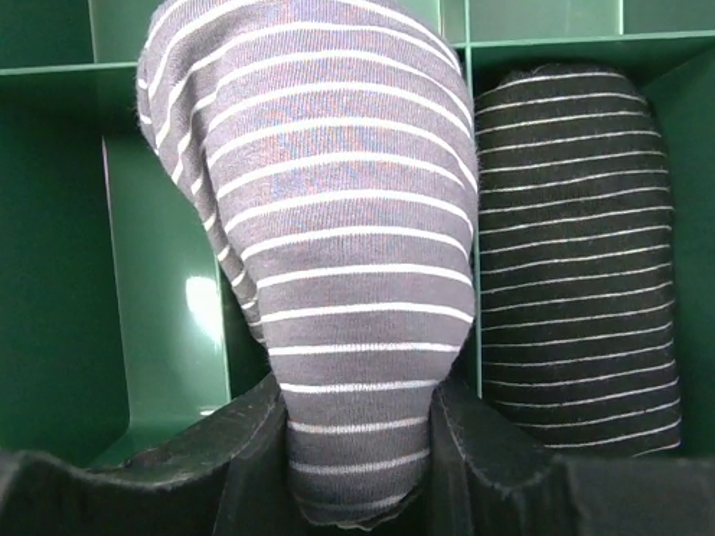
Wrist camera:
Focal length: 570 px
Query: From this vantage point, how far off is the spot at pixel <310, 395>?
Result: 3.7 inches
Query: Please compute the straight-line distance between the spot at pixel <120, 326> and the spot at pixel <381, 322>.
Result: 5.7 inches
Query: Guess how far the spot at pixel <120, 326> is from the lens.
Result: 8.1 inches
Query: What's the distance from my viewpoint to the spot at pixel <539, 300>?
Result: 5.5 inches
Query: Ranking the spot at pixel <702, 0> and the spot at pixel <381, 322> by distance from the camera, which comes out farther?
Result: the spot at pixel <702, 0>
